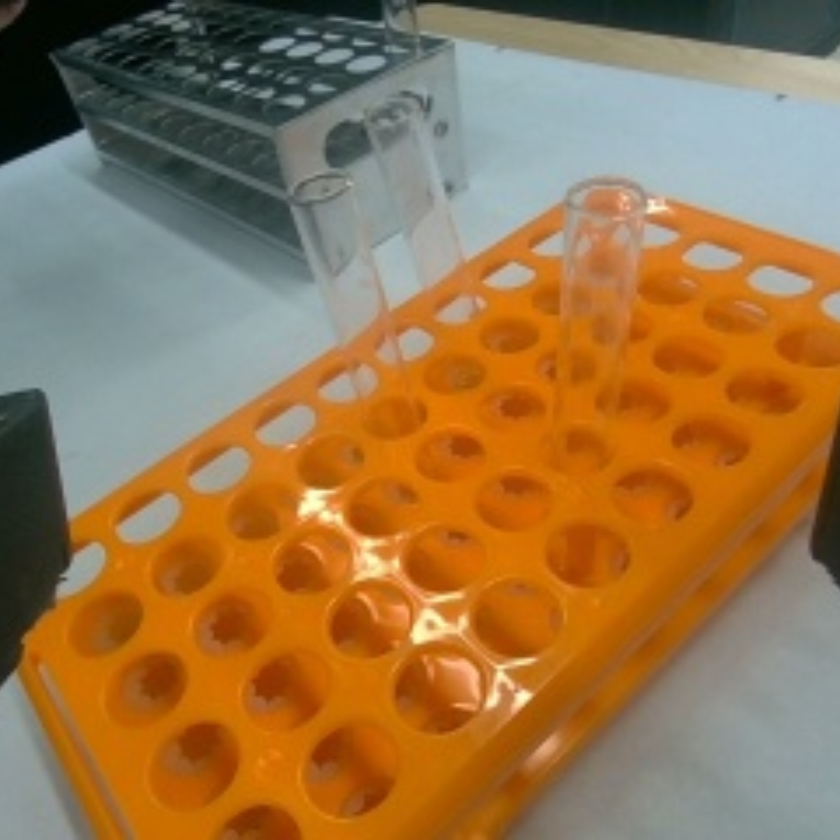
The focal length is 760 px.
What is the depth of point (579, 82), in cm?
46.2
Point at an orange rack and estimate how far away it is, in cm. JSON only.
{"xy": [376, 614], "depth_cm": 17.0}
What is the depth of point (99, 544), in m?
0.20
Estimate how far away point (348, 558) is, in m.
0.18
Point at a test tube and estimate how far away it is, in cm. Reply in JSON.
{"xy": [600, 243], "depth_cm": 14.5}
